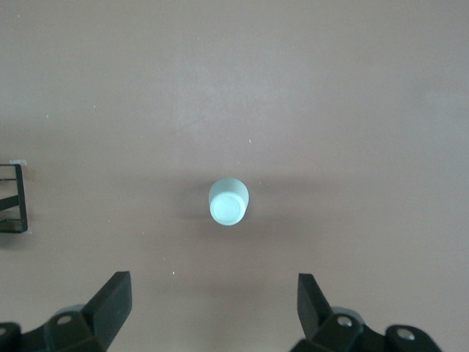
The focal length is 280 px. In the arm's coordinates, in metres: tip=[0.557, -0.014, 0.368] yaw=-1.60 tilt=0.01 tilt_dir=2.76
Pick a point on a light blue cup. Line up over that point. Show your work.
Light blue cup: at (229, 194)
Where the gripper would land: (228, 190)
Gap right in the image ≈ 0.001 m
Gap up in the image ≈ -0.005 m
Image right, in the arm's axes = (cos(yaw), sin(yaw)) = (cos(-1.60), sin(-1.60)) = (-0.029, -1.000)
Image up, in the arm's axes = (-sin(yaw), cos(yaw)) = (1.000, -0.029)
Move = gap right · image right + gap up · image up = 0.001 · (-0.029, -1.000) + (-0.005) · (1.000, -0.029) = (-0.005, -0.001) m
Goal = tip + move = (0.557, -0.014) + (-0.005, -0.001) = (0.552, -0.015) m
Distance to move = √((-0.005)² + (-0.001)²) = 0.005 m
Lined up already (within 0.02 m)? 0.005 < 0.02, so yes
